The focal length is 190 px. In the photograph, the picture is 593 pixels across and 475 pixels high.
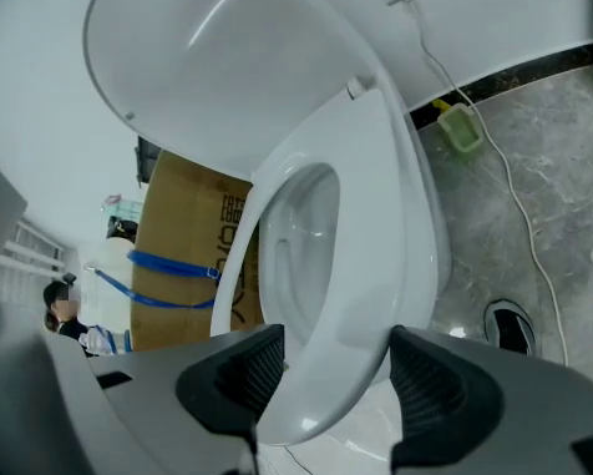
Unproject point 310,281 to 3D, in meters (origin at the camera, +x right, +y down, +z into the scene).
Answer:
(0.030, 0.097, 0.411)

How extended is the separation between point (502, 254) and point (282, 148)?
58.5 cm

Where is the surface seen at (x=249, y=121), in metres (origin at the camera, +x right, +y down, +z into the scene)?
(-0.086, -0.198, 0.297)

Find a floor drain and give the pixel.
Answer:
[511,323]

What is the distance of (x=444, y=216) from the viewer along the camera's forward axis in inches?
17.40

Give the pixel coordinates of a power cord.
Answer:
(516, 200)

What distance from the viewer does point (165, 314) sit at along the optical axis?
370mm

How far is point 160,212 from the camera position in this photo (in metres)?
0.414

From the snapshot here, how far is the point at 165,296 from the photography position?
0.380 m

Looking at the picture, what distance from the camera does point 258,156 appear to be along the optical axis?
379 mm

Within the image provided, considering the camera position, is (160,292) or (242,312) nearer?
(160,292)

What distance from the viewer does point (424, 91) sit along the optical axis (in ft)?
1.299

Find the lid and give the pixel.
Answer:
[217, 50]

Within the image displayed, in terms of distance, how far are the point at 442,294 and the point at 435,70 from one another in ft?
2.094

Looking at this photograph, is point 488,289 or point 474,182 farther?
point 474,182

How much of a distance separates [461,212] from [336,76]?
482 millimetres

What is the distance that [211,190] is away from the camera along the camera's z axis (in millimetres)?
504

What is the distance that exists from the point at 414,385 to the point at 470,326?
1.668ft

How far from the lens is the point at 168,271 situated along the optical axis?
382 millimetres

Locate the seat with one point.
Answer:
[366,249]
